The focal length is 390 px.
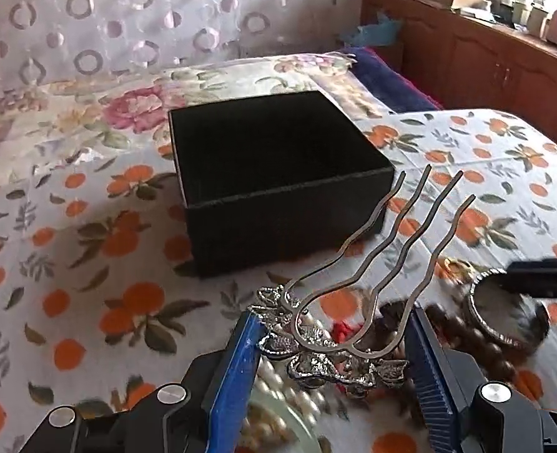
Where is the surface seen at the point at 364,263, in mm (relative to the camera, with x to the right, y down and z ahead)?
(55, 24, 239)

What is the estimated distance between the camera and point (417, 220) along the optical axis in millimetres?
273

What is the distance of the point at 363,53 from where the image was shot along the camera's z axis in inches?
54.48

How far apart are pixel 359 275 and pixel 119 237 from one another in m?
0.17

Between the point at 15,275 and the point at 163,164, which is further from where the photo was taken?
the point at 163,164

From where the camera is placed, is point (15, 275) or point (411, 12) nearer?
point (15, 275)

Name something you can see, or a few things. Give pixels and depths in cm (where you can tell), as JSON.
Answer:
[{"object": "silver hair comb", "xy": [280, 342], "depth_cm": 12.6}, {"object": "open black box", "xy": [273, 162], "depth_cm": 31.1}, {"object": "bed", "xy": [85, 99], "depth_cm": 110.0}, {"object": "wooden cabinet", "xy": [522, 74], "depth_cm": 117.4}, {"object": "bangle", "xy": [497, 318]}]

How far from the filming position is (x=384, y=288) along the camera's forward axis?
0.740ft

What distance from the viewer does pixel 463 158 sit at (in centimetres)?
34.2

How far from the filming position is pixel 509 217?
276 mm

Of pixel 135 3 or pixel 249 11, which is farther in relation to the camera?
pixel 249 11

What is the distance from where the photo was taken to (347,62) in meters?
1.33

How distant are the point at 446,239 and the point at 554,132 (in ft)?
4.21

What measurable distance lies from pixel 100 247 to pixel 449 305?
23.5 centimetres

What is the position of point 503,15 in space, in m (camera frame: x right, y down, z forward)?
(1.047, -1.035, 1.416)

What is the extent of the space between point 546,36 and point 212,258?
1.73m

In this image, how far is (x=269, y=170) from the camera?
0.30m

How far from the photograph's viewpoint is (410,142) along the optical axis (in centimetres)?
36.1
